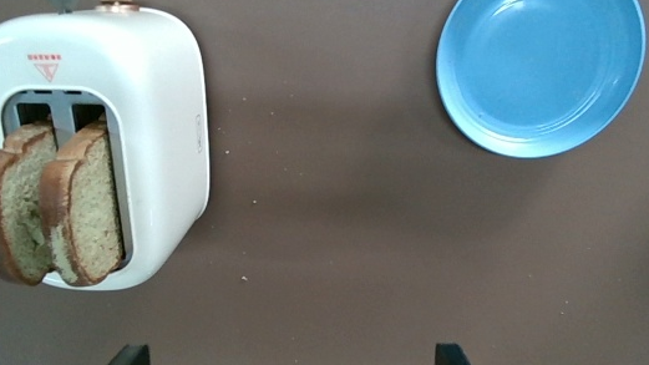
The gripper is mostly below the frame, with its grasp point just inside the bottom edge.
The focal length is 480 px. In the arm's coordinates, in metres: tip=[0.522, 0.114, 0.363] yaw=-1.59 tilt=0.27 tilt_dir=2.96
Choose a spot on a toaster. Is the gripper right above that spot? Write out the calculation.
Toaster: at (158, 141)
Where the gripper would land: (329, 108)
Error right in the image ≈ -0.129 m
Error up in the image ≈ 0.009 m, ignoring height (the point only appears below the landing spot because of the viewpoint)
Image right, in the arm's axes = (cos(yaw), sin(yaw)) = (cos(-1.59), sin(-1.59)) = (-0.019, -1.000)
Image up, in the arm's axes = (-sin(yaw), cos(yaw)) = (1.000, -0.019)
Move = error right × image right + error up × image up = -0.129 × (-0.019, -1.000) + 0.009 × (1.000, -0.019) = (0.011, 0.129) m
Target = tip + move = (0.522, 0.114) + (0.011, 0.129) = (0.533, 0.243) m
Distance to move = √(0.011² + 0.129²) = 0.129 m
Lined up (within 0.02 m)? 0.129 ≥ 0.02, so no
